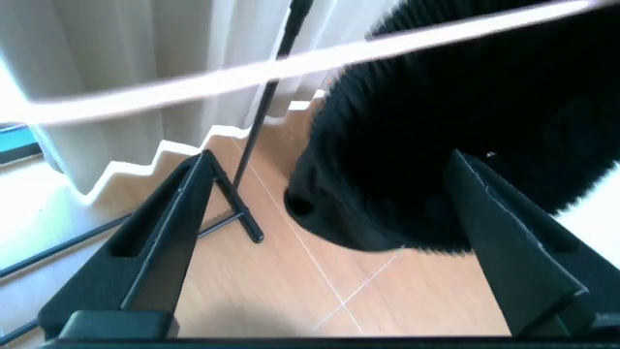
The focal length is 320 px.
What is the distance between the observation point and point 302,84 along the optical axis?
114.4 centimetres

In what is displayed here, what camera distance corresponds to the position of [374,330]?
3.695 feet

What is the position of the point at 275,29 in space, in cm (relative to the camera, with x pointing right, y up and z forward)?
(-9.0, 40.3, 86.7)

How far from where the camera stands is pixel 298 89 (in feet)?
3.80

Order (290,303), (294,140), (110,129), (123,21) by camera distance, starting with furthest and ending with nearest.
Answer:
(294,140)
(290,303)
(110,129)
(123,21)

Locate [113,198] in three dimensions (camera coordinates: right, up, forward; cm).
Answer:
(-67.0, -8.0, 107.3)

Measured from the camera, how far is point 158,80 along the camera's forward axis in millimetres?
819

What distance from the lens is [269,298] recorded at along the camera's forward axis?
1.09m

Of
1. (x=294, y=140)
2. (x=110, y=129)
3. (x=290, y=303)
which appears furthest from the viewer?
(x=294, y=140)

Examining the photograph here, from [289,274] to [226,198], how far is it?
0.38 meters

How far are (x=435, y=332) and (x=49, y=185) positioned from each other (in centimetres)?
146.9

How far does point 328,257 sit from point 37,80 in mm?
1022

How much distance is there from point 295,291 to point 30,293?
78.6 cm

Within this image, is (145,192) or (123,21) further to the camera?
(145,192)

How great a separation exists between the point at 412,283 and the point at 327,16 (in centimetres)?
104.6

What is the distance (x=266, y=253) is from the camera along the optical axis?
1.17m

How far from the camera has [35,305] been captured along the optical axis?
33.97 inches

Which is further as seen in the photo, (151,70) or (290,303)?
(290,303)

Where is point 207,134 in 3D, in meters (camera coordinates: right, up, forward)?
(-0.366, 0.149, 1.147)

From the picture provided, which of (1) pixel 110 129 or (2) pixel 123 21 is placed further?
(1) pixel 110 129

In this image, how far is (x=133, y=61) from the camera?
737mm

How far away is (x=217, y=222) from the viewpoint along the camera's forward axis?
46.13 inches

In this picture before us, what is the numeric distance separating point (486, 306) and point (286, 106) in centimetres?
119.5
